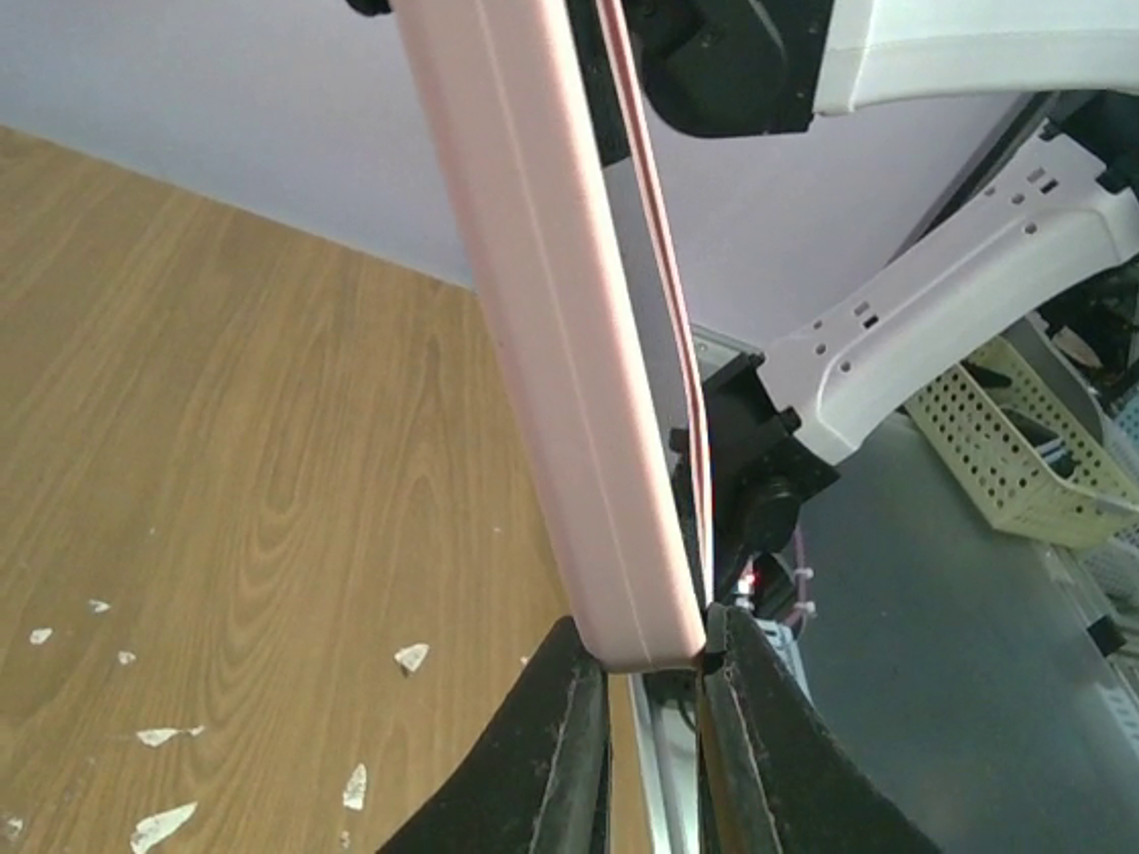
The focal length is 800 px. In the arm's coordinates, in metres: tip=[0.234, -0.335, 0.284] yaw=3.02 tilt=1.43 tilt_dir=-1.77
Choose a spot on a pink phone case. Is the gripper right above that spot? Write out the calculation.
Pink phone case: at (546, 285)
Going straight down, the gripper lands: below the image
Error right in the image ≈ -0.031 m
Error up in the image ≈ 0.001 m
Image right, in the arm's axes = (cos(yaw), sin(yaw)) = (cos(3.02), sin(3.02)) = (-0.993, 0.121)
Image up, in the arm's axes = (-sin(yaw), cos(yaw)) = (-0.121, -0.993)
Move = error right × image right + error up × image up = -0.031 × (-0.993, 0.121) + 0.001 × (-0.121, -0.993) = (0.031, -0.005) m
Goal = tip + move = (0.234, -0.335) + (0.031, -0.005) = (0.265, -0.340) m
Distance to move = √(0.031² + (-0.005)²) = 0.031 m
Lined up (within 0.02 m)? 0.031 ≥ 0.02, so no
